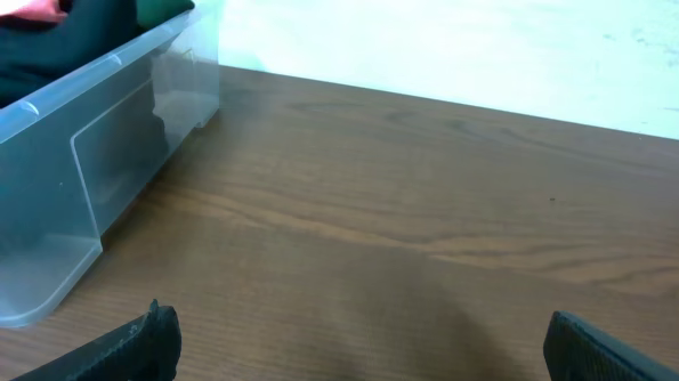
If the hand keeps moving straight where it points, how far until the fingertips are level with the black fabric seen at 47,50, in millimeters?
183 mm

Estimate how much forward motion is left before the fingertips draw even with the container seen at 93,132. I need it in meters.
0.184 m

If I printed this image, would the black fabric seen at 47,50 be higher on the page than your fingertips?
yes

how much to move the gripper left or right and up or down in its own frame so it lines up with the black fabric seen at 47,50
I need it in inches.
8.1 in to the left, then 2.5 in up

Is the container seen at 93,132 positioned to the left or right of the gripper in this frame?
left

